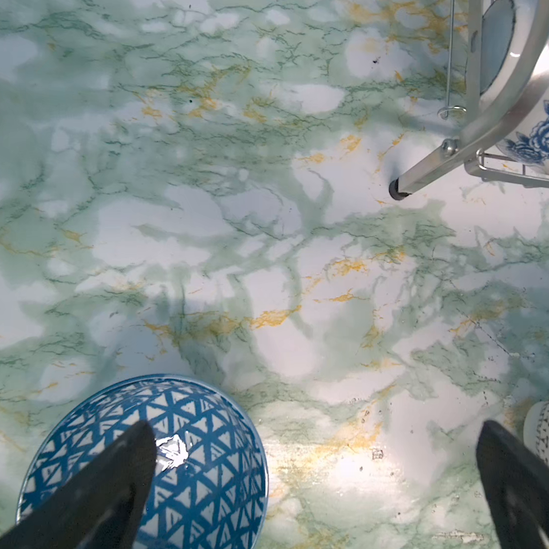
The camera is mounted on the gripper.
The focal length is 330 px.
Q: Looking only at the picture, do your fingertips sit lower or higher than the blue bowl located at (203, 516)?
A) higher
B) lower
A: A
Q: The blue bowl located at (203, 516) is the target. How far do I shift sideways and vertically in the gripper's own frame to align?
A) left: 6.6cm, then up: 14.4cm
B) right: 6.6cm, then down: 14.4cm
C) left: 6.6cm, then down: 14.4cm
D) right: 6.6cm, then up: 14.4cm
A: C
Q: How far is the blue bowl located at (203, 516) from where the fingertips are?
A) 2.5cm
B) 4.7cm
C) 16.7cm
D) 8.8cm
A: C
